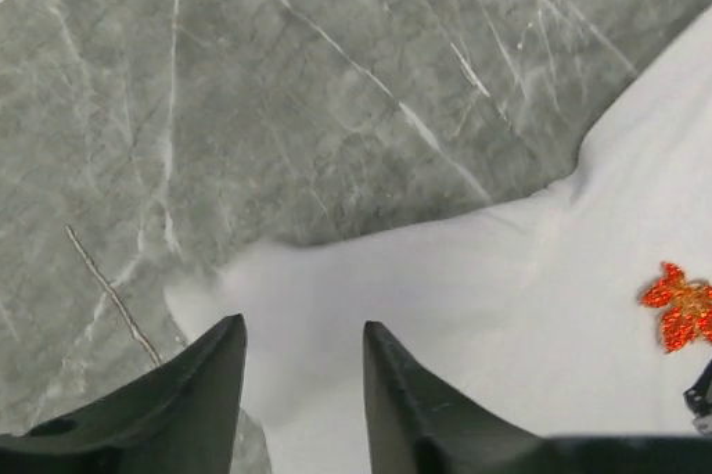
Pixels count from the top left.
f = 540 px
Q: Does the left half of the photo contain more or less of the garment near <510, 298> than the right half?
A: less
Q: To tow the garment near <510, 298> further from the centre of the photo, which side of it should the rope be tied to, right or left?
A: right
